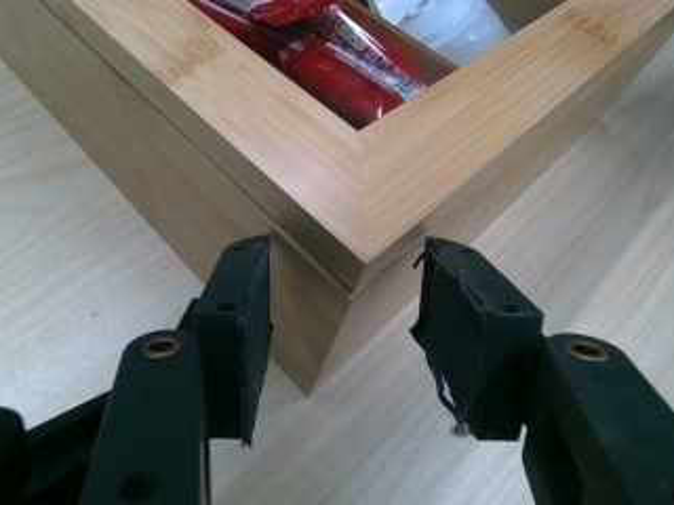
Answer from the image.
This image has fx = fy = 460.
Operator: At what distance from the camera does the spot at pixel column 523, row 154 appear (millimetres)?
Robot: 123 mm.
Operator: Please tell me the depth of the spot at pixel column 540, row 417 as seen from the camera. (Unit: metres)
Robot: 0.067 m.
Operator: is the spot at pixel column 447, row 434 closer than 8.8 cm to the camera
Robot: No.
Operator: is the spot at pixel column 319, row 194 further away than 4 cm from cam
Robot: Yes.
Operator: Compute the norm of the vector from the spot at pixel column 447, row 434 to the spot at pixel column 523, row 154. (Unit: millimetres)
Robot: 92 mm.
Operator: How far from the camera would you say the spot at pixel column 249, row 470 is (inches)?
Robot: 5.4 in.
